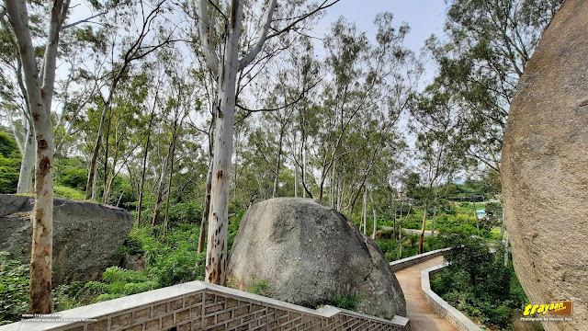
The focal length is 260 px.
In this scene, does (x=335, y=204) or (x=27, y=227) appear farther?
(x=335, y=204)

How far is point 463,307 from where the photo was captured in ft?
28.3

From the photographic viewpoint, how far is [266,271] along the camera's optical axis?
5.92 meters

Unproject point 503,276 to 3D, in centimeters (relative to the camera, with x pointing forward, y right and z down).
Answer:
(928, 750, 397)

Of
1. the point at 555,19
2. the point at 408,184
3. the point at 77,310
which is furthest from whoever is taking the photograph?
the point at 408,184

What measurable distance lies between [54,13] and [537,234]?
746 centimetres

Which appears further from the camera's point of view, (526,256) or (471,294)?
(471,294)

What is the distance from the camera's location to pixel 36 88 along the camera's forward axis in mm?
3402

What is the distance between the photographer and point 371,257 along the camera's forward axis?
7164mm

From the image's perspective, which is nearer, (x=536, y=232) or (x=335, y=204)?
(x=536, y=232)

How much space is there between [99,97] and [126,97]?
1.32 meters

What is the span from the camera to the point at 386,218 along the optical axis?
26719 mm

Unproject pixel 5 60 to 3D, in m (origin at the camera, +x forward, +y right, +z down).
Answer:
(9.74, -10.89, -3.96)

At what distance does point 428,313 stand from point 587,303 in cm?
675

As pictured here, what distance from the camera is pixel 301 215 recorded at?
22.2 feet

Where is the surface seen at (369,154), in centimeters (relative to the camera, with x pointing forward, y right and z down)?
(1805, 529, -74)

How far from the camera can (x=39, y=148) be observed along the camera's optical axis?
344 centimetres

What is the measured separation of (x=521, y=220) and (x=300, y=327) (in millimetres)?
3562

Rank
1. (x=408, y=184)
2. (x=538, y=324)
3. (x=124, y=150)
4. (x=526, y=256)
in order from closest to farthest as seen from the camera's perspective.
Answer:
(x=526, y=256), (x=538, y=324), (x=124, y=150), (x=408, y=184)

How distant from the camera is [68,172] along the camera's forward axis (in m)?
22.2

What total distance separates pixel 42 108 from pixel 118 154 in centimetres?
1577

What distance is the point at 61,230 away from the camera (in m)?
5.76

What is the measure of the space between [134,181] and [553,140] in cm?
2589
